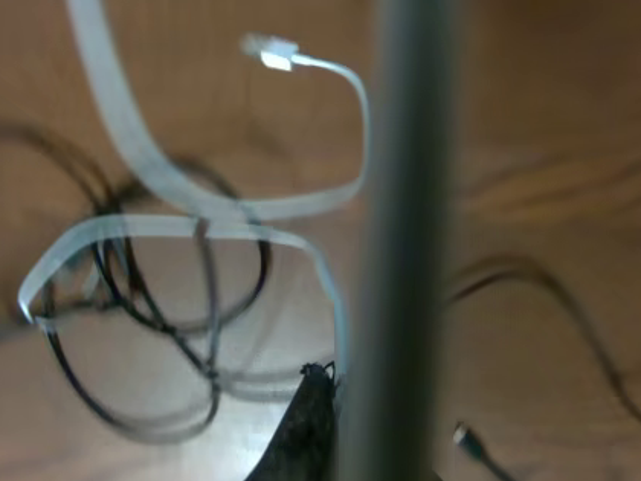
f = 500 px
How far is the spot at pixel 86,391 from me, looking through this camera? 0.392 metres
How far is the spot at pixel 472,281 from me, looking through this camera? 0.359 metres
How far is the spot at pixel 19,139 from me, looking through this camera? 0.383 metres
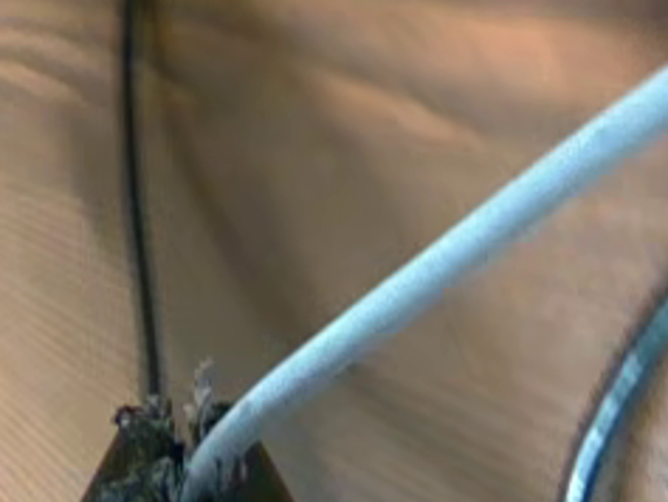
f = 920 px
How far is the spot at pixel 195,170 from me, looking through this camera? 0.217 metres
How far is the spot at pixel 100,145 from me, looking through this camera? 0.250 metres
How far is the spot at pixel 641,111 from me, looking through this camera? 0.133 metres
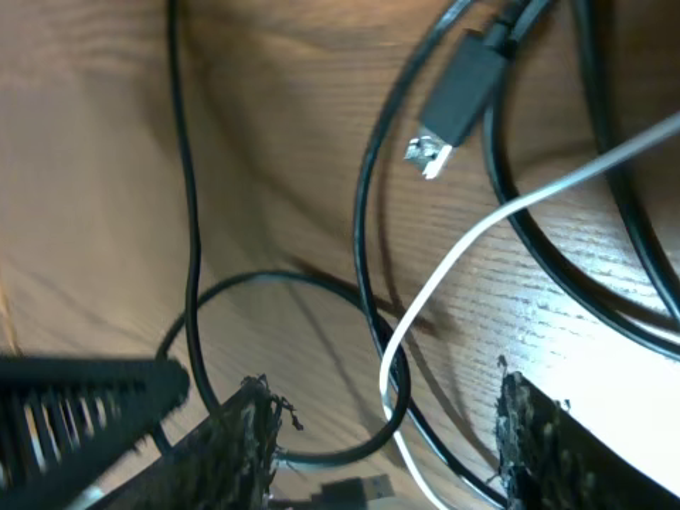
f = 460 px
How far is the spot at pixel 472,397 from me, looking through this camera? 0.164 metres
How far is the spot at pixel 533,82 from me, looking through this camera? 0.124 metres
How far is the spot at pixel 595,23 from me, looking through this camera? 0.110 metres
